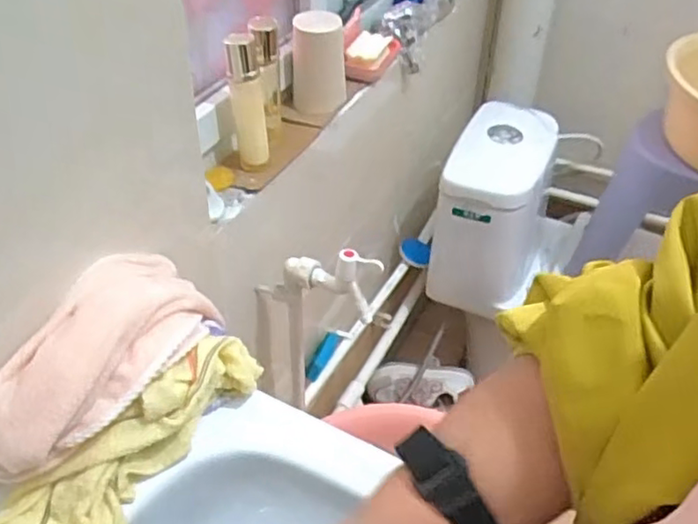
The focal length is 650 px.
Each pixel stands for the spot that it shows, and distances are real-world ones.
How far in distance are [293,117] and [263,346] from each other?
0.496 m

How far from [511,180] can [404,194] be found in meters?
0.392

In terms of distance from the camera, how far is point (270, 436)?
1.923ft

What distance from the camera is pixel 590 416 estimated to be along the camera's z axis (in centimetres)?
29.6

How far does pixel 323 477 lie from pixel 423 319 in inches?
41.26

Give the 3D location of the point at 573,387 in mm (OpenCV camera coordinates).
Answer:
(103, 57, 301)

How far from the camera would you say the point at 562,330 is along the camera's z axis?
0.306 m

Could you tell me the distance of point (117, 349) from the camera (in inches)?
19.76

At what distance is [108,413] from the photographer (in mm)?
511

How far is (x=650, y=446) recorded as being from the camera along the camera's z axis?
258 mm

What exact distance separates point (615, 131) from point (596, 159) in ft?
0.306

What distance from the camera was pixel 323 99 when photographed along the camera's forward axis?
3.341ft

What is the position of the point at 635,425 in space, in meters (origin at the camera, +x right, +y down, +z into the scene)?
(0.115, 0.066, 0.264)

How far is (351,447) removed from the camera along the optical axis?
23.08 inches

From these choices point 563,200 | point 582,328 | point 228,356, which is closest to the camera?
point 582,328

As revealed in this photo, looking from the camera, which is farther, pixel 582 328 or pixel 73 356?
pixel 73 356

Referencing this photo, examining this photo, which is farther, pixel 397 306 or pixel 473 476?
pixel 397 306

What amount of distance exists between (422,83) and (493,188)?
0.345 metres

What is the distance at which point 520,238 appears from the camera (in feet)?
4.663

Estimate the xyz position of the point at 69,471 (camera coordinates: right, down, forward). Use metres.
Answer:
(-0.229, 0.172, 0.515)

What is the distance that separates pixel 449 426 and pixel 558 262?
119.5 cm

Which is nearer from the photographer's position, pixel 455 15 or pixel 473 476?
pixel 473 476

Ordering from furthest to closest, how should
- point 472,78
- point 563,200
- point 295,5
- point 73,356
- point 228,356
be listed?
point 563,200 > point 472,78 > point 295,5 > point 228,356 > point 73,356
